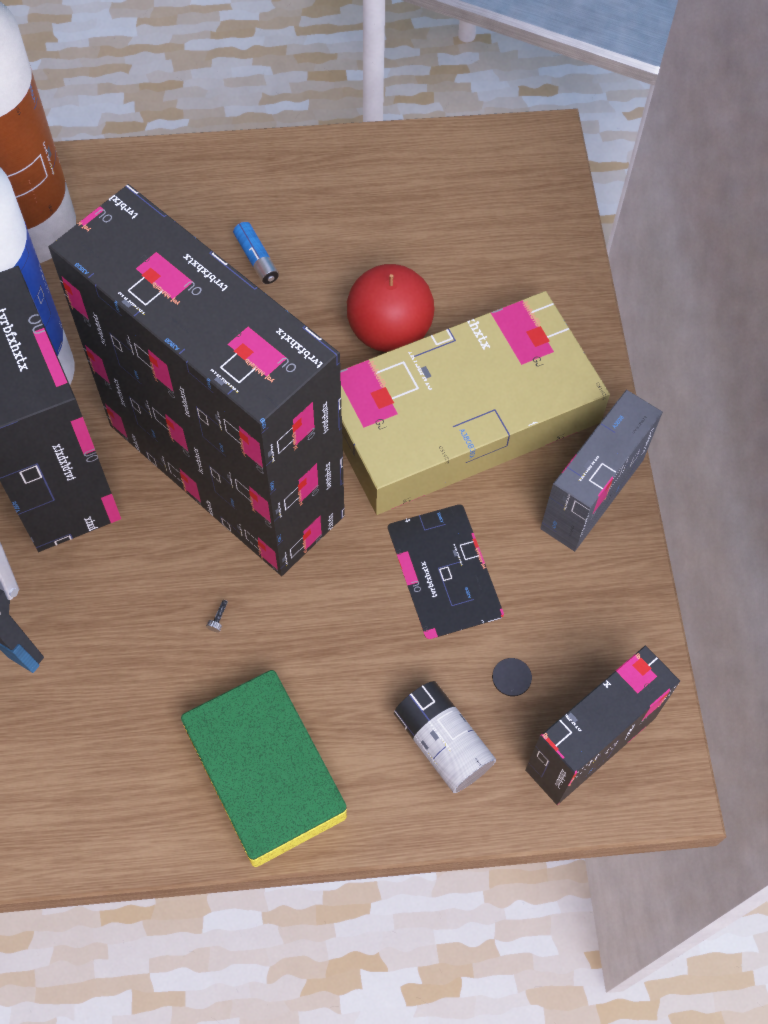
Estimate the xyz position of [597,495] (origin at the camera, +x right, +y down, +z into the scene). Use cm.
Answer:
(13.3, -1.0, 83.1)

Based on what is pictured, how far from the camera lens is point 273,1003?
5.072 feet

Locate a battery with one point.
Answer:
(256, 253)

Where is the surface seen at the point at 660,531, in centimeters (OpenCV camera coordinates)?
(18.6, 1.3, 89.7)

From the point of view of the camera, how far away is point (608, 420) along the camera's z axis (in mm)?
855

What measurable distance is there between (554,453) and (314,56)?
1.457 m

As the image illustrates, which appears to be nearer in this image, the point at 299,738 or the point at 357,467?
the point at 299,738

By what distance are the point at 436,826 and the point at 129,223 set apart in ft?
1.305

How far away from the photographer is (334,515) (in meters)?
0.881

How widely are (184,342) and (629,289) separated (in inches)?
23.02

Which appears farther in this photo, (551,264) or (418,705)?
(551,264)

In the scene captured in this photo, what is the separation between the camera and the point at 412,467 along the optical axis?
87.0 cm

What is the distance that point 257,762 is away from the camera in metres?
0.796

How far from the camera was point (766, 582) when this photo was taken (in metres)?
0.887

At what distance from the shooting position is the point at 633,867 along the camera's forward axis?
135.7 centimetres

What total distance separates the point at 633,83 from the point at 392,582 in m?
1.534

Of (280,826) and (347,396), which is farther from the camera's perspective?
(347,396)

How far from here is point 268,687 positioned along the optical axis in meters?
0.816
